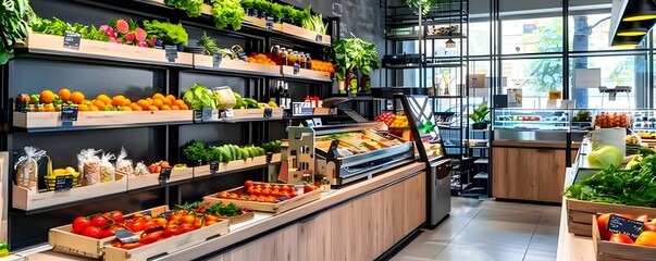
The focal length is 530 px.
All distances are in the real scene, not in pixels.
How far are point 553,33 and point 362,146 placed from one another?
7548 millimetres

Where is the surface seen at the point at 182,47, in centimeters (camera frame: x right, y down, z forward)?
(-109, -62, 395)

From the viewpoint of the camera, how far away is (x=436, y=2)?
9188 mm

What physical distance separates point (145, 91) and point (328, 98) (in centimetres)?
272

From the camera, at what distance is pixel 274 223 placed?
313cm

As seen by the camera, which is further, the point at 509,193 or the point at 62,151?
the point at 509,193

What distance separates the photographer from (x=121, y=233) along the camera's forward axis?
234 centimetres

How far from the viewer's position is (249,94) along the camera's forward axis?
5.24m

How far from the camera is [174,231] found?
2484mm

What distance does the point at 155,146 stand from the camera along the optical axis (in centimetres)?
406

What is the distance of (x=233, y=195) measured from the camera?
3539mm

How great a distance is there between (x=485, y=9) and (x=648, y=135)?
4529 mm

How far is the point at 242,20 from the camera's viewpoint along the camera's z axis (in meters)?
4.53

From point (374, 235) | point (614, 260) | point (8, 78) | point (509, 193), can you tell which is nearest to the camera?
point (614, 260)

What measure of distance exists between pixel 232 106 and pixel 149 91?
0.67m

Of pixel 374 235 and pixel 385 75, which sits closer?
pixel 374 235

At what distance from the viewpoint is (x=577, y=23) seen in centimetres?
1062

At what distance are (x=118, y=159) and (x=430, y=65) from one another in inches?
250

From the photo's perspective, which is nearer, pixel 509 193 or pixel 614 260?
pixel 614 260

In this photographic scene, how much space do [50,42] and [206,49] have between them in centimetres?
150

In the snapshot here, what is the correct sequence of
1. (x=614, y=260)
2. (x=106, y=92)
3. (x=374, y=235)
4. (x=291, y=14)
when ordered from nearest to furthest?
(x=614, y=260)
(x=106, y=92)
(x=374, y=235)
(x=291, y=14)

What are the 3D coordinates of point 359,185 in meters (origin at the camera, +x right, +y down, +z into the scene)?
(0.26, 0.45, 4.29)

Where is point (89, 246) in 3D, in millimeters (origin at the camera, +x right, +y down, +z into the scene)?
(-1055, 513, 2336)
